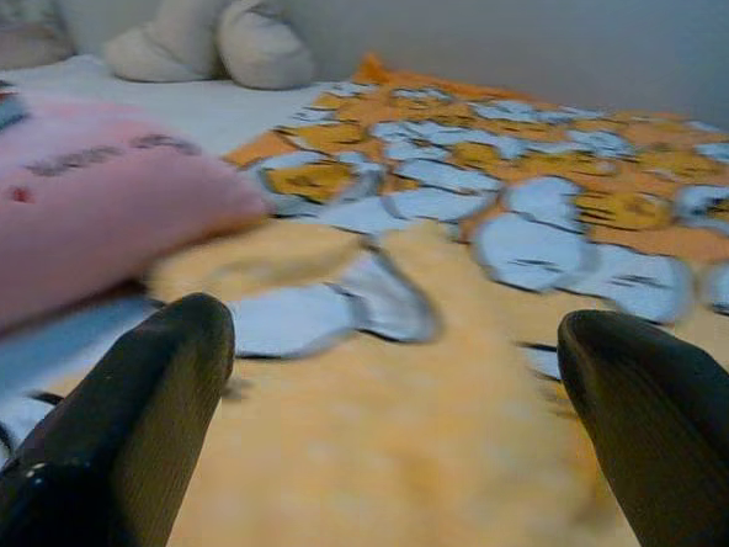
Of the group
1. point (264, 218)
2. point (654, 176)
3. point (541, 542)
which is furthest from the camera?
point (654, 176)

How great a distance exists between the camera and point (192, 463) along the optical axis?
3.29 inches

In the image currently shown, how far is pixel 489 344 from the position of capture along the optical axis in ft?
0.898

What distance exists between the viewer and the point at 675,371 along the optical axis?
0.233 ft

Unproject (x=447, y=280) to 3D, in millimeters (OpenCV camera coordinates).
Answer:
(55, 5, 335)

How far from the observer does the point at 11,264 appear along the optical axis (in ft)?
0.946

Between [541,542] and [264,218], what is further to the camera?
[264,218]

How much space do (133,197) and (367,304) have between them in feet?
0.572

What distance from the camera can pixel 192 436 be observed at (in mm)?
82

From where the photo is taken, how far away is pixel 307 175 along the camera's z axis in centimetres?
60.1

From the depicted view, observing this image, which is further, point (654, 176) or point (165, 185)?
point (654, 176)

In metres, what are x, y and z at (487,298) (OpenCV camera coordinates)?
(0.077, 0.016, 0.316)

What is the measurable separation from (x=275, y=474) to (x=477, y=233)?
0.342 m

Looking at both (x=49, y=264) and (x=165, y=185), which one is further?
(x=165, y=185)

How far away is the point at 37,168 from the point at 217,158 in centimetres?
12.8

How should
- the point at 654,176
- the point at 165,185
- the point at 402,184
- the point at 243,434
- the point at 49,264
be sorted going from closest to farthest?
1. the point at 243,434
2. the point at 49,264
3. the point at 165,185
4. the point at 402,184
5. the point at 654,176

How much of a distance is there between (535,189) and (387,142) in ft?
0.819

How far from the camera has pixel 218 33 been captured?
111.8cm

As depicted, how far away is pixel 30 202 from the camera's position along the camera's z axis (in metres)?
0.294

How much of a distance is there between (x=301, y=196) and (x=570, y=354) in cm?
47.8

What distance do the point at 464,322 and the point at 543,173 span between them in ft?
1.514

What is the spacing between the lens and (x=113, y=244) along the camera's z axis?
0.334 meters

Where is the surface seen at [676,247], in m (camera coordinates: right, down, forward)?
(0.307, -0.026, 0.495)
